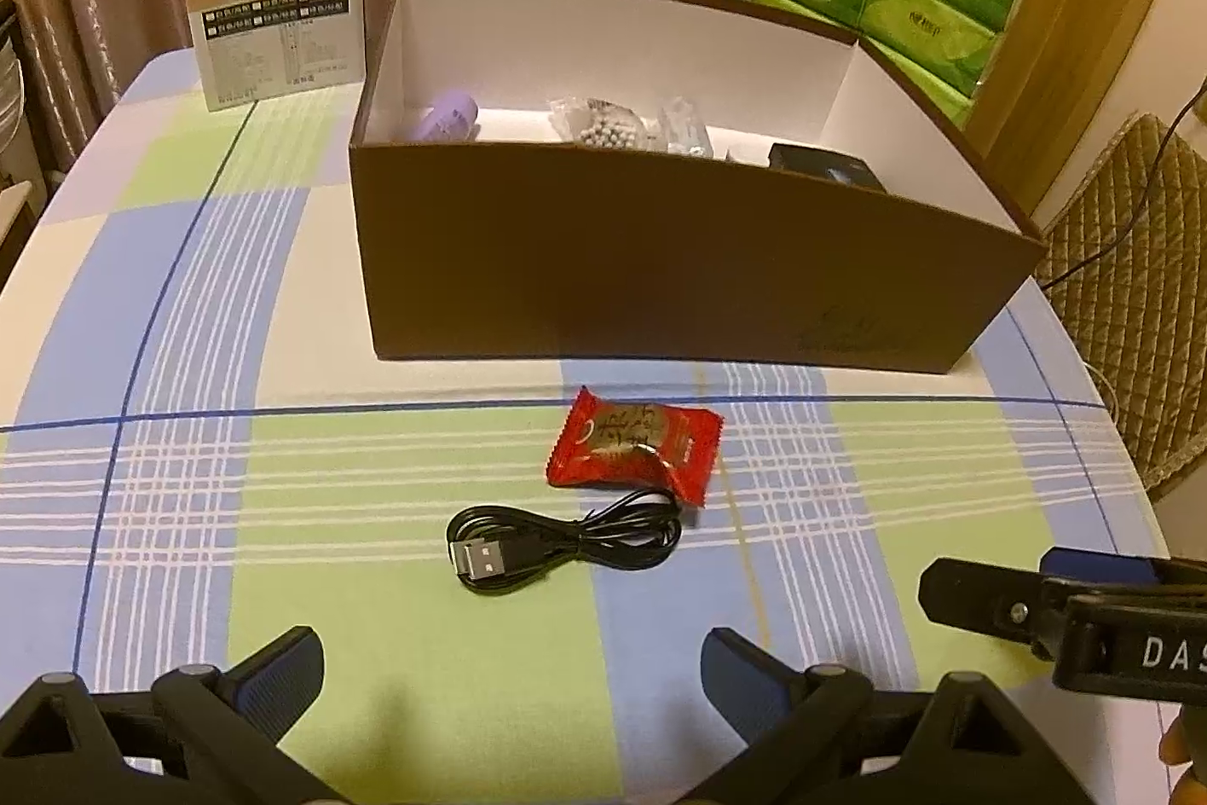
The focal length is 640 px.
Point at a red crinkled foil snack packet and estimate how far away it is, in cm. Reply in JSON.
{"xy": [613, 444], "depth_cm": 26.3}
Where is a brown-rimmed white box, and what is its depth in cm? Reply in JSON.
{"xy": [509, 244], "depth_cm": 24.0}
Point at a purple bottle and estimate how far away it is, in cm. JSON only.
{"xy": [452, 117], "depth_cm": 35.8}
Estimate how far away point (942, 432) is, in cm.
31.0
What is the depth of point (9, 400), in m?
0.272
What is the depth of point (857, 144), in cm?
38.3
